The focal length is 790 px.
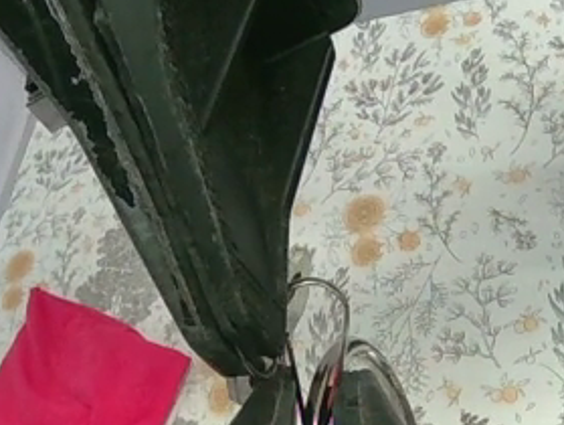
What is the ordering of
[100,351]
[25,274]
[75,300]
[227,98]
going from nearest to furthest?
1. [227,98]
2. [100,351]
3. [75,300]
4. [25,274]

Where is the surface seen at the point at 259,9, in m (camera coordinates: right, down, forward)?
(-0.004, -0.040, 0.161)

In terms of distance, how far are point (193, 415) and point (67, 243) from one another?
0.934 feet

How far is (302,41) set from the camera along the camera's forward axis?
6.54 inches

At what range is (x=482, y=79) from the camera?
735mm

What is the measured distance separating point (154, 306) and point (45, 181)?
0.880 feet

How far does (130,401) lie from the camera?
0.693 meters

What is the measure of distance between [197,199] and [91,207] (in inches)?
31.00

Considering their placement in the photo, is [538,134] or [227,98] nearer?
[227,98]

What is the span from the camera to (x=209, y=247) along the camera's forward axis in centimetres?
11.5

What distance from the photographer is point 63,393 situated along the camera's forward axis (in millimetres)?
731

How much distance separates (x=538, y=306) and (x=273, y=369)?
500 millimetres

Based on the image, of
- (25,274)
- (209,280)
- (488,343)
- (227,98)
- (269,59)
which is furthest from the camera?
(25,274)

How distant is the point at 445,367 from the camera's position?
0.595m

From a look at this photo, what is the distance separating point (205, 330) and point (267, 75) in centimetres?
6.6

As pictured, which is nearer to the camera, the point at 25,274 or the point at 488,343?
the point at 488,343

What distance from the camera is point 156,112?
0.117 metres

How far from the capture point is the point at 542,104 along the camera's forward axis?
691 millimetres

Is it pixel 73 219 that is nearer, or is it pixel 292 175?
pixel 292 175

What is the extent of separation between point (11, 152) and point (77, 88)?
37.14 inches

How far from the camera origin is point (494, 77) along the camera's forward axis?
73.0cm

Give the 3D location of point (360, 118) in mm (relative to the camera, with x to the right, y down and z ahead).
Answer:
(77, -90, 776)

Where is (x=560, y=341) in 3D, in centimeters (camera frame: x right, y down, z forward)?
(20.7, 9.5, 56.6)
